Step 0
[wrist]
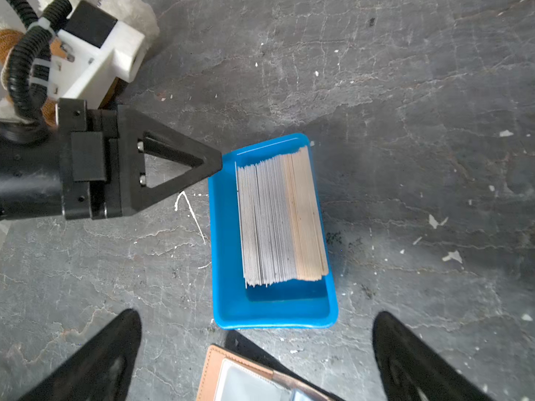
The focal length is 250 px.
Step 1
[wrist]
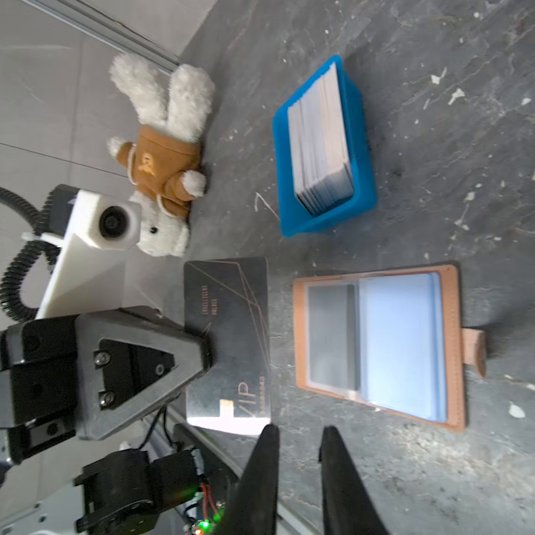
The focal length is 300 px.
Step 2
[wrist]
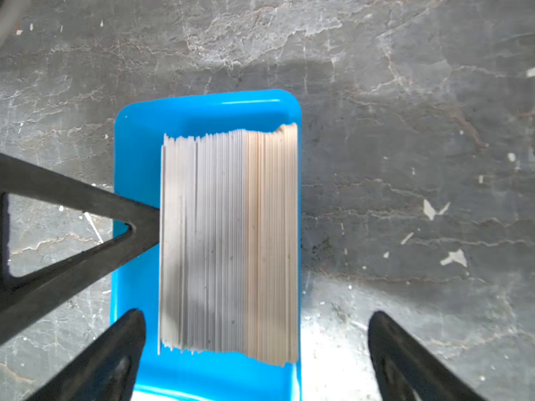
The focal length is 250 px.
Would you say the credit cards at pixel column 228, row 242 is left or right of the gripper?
Left
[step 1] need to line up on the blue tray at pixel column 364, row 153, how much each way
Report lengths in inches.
Right by 2.3 inches, then up by 2.2 inches
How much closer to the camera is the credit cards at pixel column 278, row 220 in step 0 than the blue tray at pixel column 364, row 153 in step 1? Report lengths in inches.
3.0 inches
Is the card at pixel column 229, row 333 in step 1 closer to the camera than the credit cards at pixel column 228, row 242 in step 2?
No
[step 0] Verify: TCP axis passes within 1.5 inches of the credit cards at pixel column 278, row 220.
Yes
